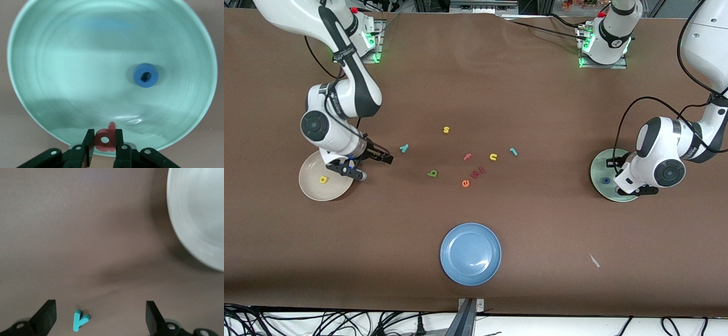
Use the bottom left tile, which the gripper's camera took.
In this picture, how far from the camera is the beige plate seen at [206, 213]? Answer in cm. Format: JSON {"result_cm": 17.6}
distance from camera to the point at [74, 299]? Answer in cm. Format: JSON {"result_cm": 22.7}
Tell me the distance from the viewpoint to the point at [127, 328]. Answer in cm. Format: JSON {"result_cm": 23.8}
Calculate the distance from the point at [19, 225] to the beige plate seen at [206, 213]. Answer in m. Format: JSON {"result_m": 0.232}
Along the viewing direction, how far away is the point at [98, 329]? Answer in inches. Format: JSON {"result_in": 9.5}
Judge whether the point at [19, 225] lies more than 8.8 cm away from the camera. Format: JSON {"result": true}
